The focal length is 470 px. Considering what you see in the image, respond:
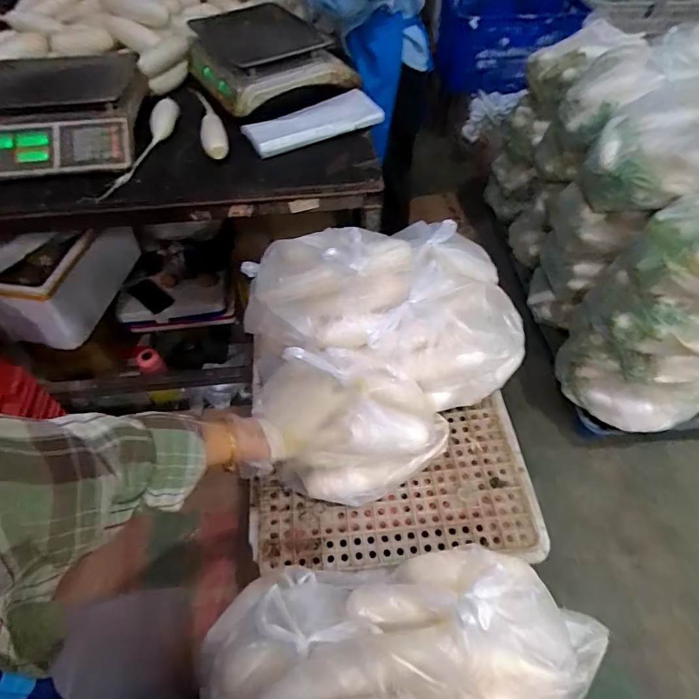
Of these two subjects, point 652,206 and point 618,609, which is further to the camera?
point 618,609

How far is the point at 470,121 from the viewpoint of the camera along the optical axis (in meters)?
1.994

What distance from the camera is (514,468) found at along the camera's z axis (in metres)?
0.793

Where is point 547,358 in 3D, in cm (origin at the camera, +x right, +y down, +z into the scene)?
(66.4, 3.0, 157.6)

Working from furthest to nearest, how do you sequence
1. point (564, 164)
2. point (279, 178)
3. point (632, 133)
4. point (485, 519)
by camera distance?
point (564, 164)
point (632, 133)
point (279, 178)
point (485, 519)

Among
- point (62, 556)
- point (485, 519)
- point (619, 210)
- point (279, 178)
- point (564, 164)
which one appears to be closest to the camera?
point (62, 556)

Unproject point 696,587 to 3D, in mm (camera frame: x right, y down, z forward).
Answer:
(938, 643, 1268)

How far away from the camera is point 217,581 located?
1173 millimetres

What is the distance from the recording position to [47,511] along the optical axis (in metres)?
0.312

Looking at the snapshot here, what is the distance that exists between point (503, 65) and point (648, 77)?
0.945 metres

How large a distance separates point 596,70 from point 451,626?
131.3 cm

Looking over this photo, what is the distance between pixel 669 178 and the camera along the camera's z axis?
1020 millimetres

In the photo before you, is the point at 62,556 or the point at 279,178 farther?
the point at 279,178

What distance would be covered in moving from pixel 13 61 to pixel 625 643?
1.935 metres

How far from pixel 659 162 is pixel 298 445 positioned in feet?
3.317

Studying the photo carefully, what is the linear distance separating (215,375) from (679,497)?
1.423 metres

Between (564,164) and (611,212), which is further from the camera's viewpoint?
(564,164)

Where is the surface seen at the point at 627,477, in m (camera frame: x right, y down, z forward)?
(0.858, 0.396, 1.449)

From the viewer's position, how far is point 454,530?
73.9cm

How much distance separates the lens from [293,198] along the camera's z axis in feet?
2.873

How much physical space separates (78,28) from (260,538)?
992 mm

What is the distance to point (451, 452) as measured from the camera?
2.697ft

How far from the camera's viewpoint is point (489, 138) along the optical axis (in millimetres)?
2028
